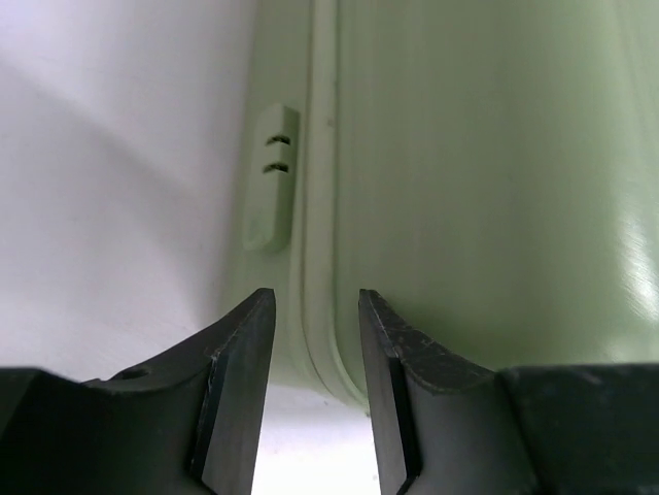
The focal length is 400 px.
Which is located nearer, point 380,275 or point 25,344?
point 380,275

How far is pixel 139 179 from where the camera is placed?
0.250m

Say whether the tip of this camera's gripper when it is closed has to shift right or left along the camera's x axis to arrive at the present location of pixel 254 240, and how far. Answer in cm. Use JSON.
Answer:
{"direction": "left", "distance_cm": 3.5}

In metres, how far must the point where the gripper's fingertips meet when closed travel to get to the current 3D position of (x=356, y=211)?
0.042

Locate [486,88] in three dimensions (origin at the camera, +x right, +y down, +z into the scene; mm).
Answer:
(57, -60, 141)

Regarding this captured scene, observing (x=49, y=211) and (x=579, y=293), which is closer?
(x=579, y=293)

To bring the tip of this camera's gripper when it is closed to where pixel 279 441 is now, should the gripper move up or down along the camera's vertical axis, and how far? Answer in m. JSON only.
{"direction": "down", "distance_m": 0.120}

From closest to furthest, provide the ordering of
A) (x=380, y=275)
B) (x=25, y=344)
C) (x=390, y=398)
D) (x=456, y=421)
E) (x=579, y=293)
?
(x=456, y=421), (x=390, y=398), (x=579, y=293), (x=380, y=275), (x=25, y=344)

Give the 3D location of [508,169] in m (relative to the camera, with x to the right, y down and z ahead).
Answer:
(0.060, -0.028, 0.131)

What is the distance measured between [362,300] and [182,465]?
78 millimetres

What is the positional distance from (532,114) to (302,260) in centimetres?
10.6

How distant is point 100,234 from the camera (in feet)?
0.757

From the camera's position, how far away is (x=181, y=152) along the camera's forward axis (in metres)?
0.273

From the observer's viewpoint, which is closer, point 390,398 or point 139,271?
point 390,398

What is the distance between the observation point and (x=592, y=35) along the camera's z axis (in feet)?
0.447

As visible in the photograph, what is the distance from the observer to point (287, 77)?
0.245 metres

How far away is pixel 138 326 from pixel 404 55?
0.207 m

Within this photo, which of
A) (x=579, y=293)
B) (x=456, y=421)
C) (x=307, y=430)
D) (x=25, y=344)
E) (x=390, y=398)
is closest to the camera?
(x=456, y=421)

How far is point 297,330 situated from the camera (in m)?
0.177

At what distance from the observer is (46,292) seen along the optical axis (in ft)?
0.688

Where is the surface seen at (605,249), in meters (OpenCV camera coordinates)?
(0.083, -0.001, 0.117)

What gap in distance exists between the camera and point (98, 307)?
22.4 cm

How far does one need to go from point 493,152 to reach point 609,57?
0.175ft

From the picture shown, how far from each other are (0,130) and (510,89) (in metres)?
0.244

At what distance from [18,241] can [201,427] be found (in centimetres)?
20.0

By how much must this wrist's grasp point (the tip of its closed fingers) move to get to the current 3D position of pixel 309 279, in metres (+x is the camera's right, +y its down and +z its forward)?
(-0.002, -0.005, 0.023)

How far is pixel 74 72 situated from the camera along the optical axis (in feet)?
0.769
